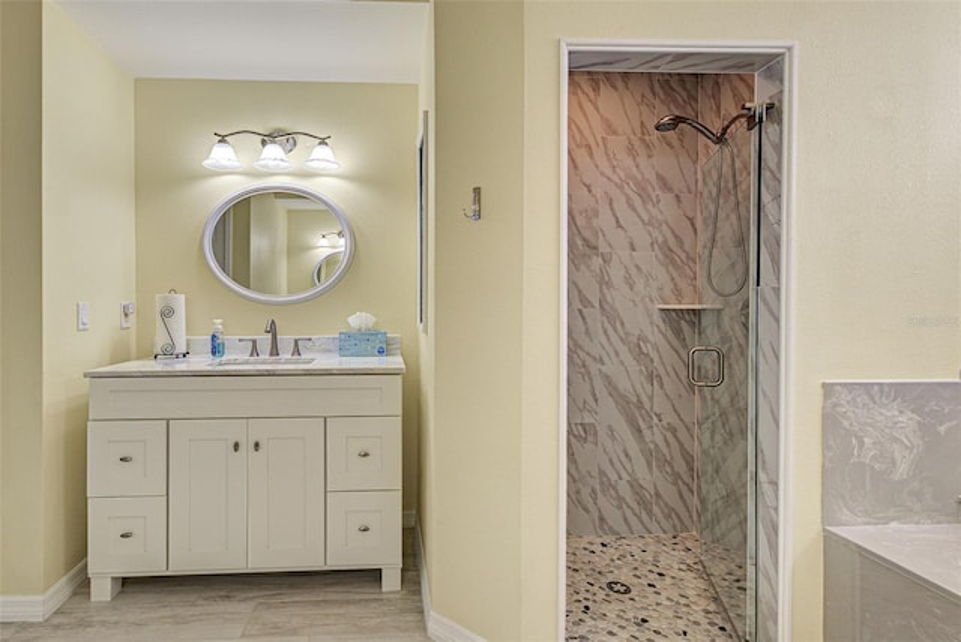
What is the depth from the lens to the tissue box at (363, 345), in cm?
322.1
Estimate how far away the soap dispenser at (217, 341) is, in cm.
320.9
